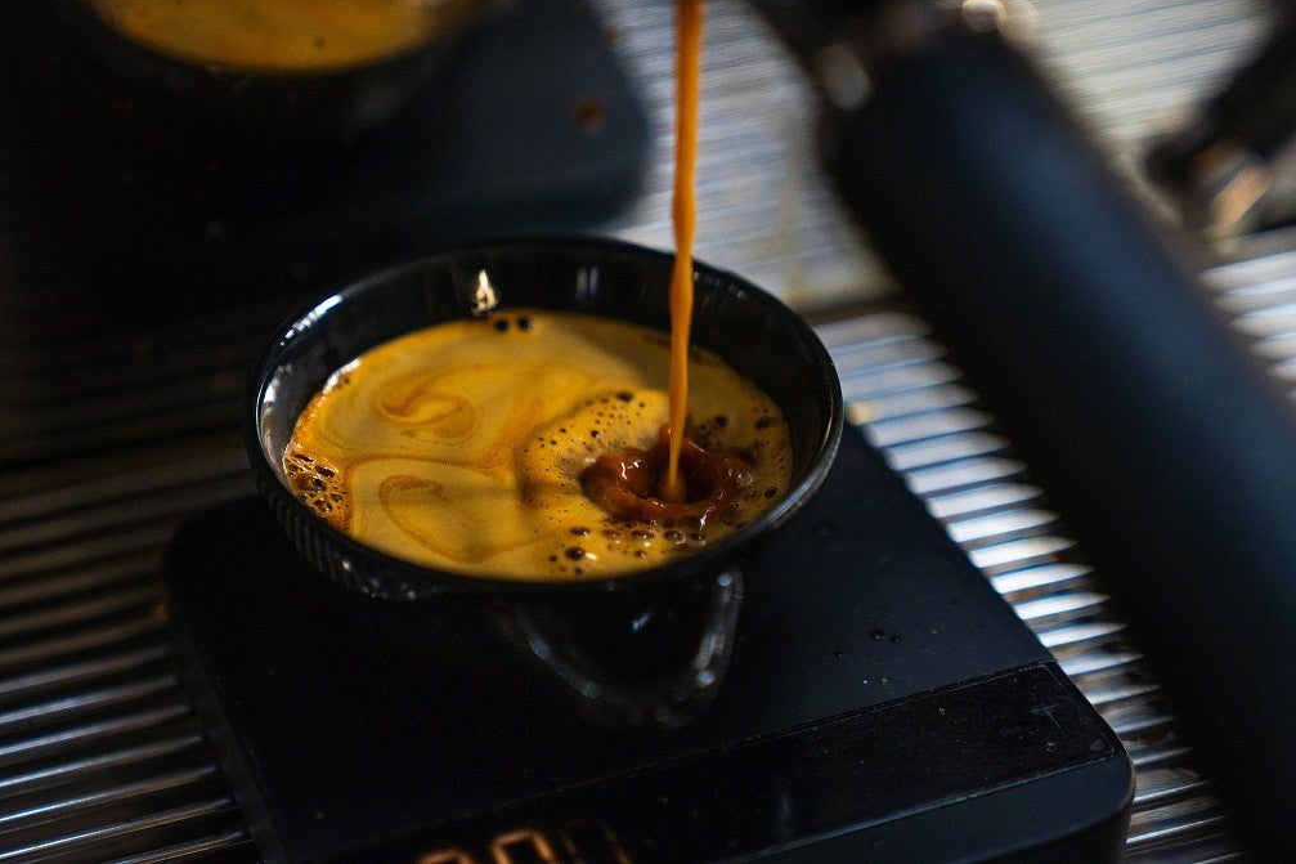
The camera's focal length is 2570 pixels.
The distance from the camera to the black ceramic cup at (591, 618) is 300 mm.
The actual length of the cup rim at (523, 585) is close to 69 mm.
The estimated length of the black digital scale at (753, 777) is 110 mm.
